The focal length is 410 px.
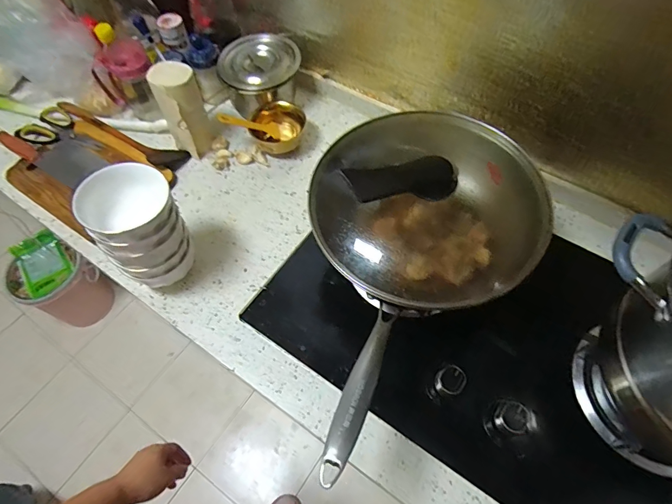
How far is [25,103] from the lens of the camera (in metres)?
0.946

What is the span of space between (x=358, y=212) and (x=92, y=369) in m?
1.291

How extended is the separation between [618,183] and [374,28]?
19.94 inches

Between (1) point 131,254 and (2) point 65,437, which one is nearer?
(1) point 131,254

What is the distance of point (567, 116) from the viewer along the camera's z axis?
659mm

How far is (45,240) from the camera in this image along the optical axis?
4.327 ft

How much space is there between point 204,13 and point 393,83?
1.407 ft

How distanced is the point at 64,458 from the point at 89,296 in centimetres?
51.3

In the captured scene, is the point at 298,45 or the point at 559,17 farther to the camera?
the point at 298,45

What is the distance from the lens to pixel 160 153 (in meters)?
0.817

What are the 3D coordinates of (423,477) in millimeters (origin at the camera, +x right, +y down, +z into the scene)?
(119, 305, 552)

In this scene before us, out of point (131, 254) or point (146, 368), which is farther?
point (146, 368)

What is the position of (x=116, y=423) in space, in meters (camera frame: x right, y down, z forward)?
(-0.726, 0.566, 1.345)

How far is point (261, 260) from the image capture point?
72.8 cm

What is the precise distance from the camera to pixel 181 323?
2.197ft

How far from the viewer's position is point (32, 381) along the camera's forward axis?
142.4 centimetres

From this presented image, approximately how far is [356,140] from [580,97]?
1.148 feet

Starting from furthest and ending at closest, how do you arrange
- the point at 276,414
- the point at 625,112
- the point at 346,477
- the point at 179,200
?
the point at 276,414 → the point at 346,477 → the point at 179,200 → the point at 625,112

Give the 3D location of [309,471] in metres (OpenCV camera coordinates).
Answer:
(-0.083, 0.678, 1.257)

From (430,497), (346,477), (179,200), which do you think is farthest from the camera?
(346,477)

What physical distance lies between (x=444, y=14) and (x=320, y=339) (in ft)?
1.829

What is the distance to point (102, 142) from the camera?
0.873 m

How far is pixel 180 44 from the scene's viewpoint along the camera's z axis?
89.0 centimetres
